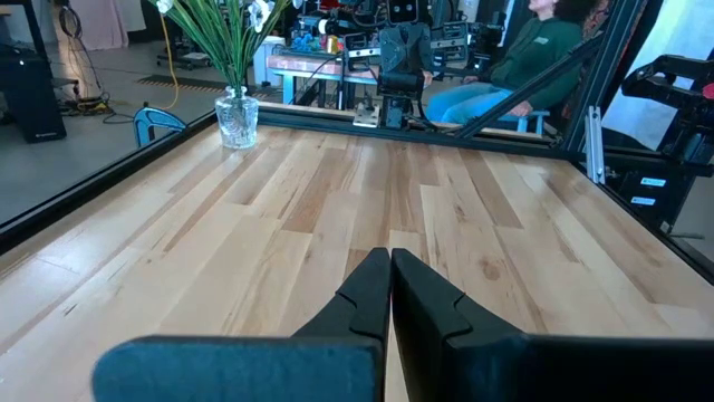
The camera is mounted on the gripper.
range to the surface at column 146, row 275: 33.6 cm
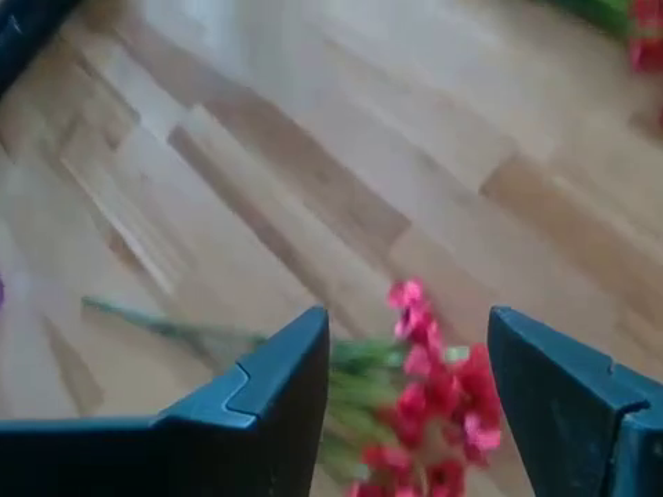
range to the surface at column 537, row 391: 7.7 cm
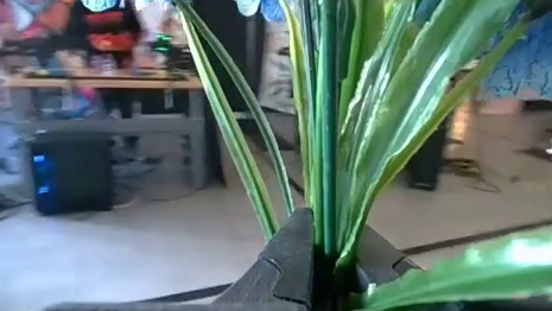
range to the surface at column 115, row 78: 261.2 cm
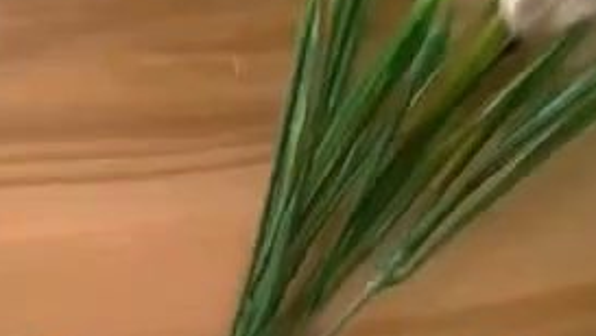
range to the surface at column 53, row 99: 17.9 cm
